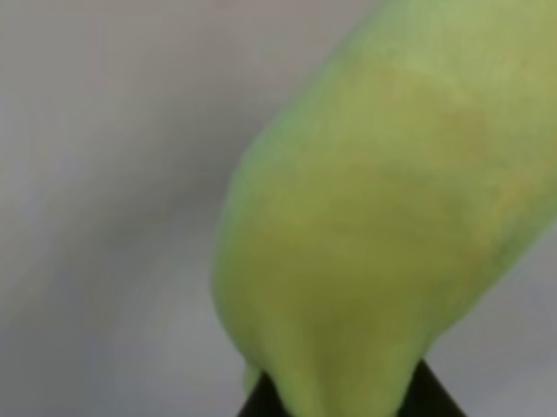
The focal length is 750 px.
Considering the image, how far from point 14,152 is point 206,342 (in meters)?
0.132

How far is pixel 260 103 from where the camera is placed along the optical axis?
340mm

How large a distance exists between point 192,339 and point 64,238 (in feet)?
0.252

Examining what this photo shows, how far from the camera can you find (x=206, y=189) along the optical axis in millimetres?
335

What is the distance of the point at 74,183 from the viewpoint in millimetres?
350

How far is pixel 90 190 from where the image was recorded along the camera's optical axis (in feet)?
1.141

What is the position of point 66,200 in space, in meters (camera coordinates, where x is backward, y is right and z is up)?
(-0.349, -0.096, 0.003)

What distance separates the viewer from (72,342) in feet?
1.086

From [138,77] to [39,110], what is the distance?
50 millimetres

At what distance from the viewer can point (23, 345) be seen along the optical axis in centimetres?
33.6

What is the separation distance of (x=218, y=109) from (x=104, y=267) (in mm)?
87

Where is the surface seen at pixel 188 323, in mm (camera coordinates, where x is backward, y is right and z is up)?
(-322, -38, -49)

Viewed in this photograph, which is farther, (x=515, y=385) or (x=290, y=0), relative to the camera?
(x=290, y=0)

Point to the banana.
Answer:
(442,182)

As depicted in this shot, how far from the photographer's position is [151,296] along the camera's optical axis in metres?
0.329

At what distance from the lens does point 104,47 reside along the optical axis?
0.364 metres

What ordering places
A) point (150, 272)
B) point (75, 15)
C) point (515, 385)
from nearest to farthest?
point (515, 385) < point (150, 272) < point (75, 15)

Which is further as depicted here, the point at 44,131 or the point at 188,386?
the point at 44,131
